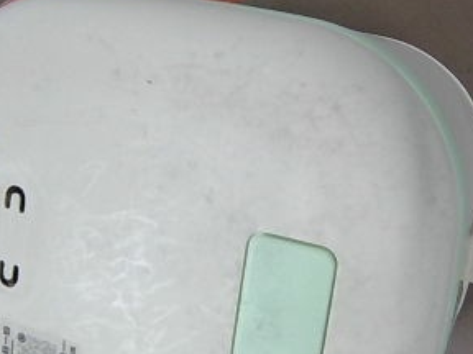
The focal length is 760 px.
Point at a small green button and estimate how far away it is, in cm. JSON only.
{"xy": [288, 274], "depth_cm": 20.7}
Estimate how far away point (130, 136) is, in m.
0.223
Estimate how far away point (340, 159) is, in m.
0.201
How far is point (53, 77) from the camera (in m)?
0.234
